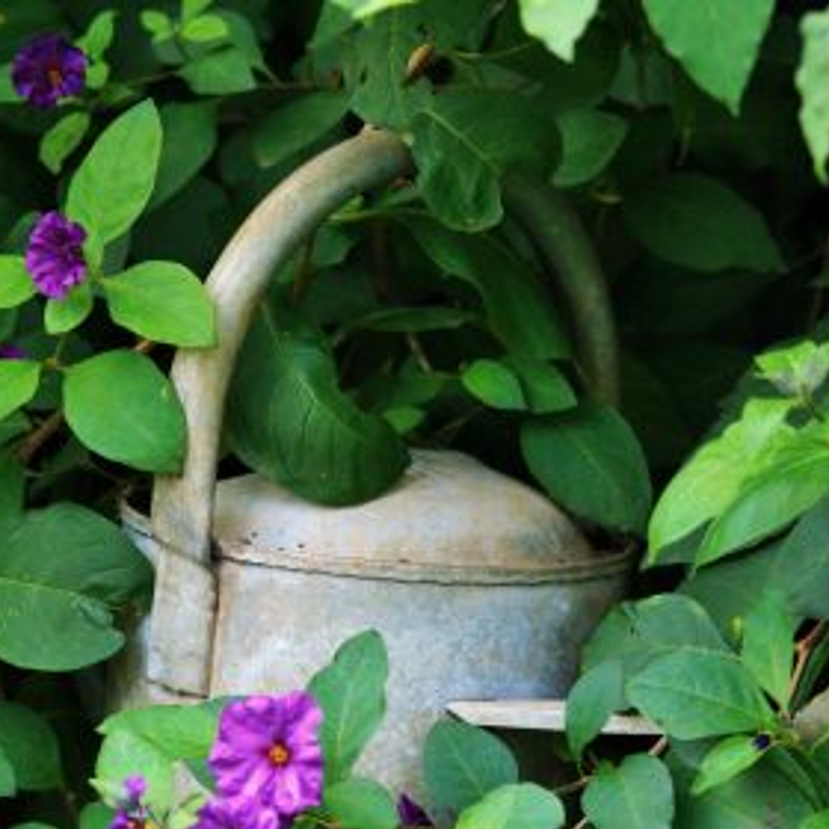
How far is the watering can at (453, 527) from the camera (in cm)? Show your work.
Edge pixels: (378, 129), (383, 785)
Real size ~ 21.7 cm
Size in pixels = sqrt((383 - 378)**2 + (785 - 129)**2) = 656 px
Focal length ~ 5060 px
Depth = focal length * real size / size in pixels = 5060 * 21.7 / 656 = 167.4 cm
